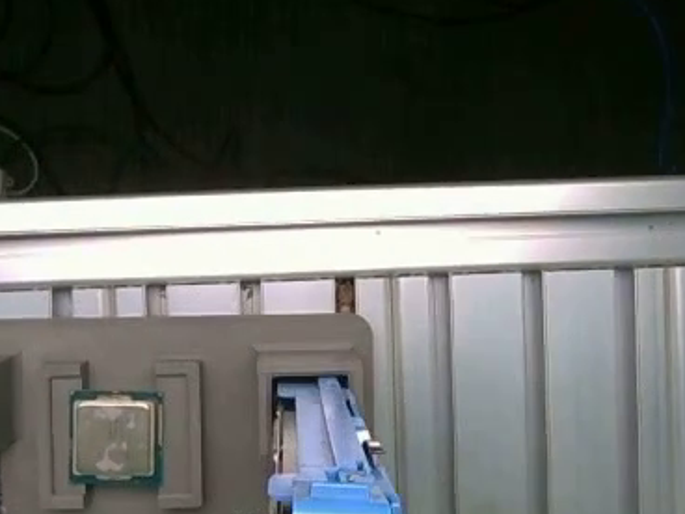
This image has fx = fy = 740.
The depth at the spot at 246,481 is 11.8 inches.
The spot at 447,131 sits 46.4 inches from the camera.
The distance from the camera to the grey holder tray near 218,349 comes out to 11.8 inches.
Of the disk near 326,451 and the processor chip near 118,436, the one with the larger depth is the processor chip.
